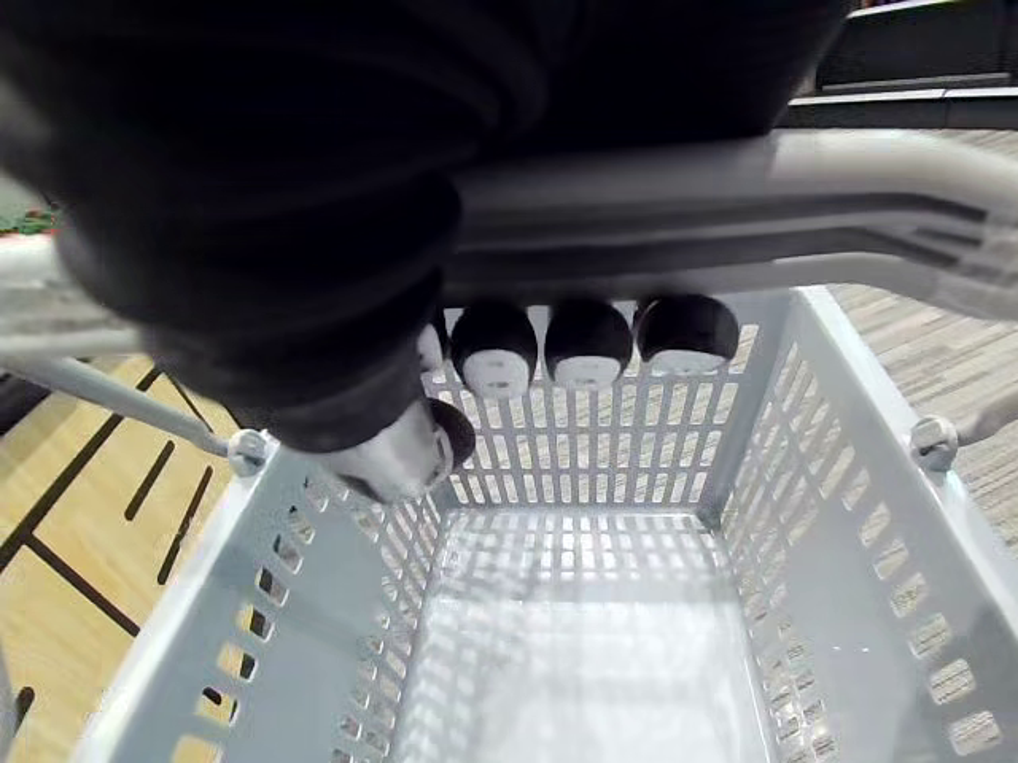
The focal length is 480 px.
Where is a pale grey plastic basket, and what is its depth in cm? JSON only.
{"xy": [711, 568], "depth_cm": 33.5}
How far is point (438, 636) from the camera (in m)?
0.329
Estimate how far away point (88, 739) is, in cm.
12.9
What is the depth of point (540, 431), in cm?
33.0
